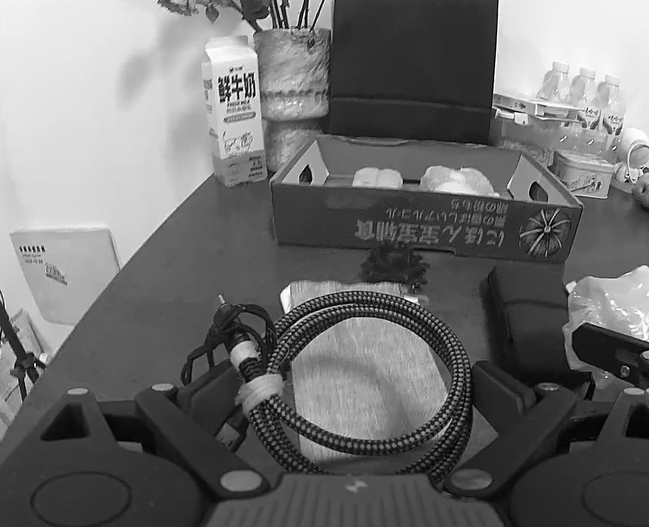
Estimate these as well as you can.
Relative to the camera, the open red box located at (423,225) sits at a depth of 0.37 meters.
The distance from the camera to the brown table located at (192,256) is 0.41 meters.
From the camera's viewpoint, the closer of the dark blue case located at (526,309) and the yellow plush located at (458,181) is the dark blue case.
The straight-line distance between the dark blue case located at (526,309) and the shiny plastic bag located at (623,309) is 0.13 meters.
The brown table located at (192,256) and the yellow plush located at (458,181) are 0.31 meters apart.
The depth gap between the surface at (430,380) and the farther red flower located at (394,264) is 0.10 meters.
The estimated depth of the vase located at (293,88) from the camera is 0.54 meters.
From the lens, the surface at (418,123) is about 0.56 meters away.
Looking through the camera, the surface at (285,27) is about 0.50 meters away.
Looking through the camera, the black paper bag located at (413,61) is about 0.52 meters away.
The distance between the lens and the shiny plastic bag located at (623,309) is 0.14 meters.
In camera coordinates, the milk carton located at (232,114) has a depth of 0.54 meters.
